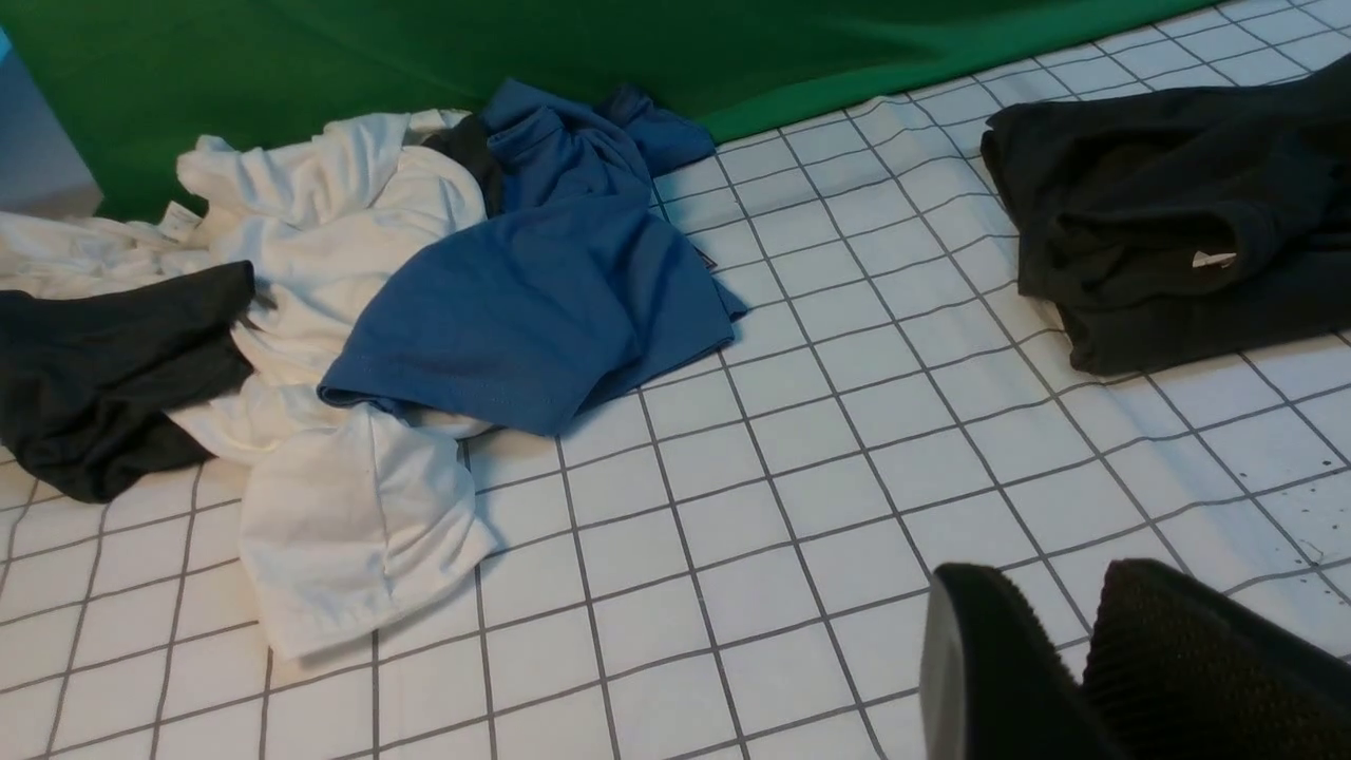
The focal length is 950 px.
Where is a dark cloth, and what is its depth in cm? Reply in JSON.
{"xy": [94, 371], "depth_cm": 51.1}
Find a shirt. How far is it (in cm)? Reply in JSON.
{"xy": [1160, 211], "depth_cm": 45.8}
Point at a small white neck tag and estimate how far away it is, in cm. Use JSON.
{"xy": [1212, 260], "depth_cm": 45.1}
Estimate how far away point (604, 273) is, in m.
0.54
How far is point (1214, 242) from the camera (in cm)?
45.1
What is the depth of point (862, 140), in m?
0.65
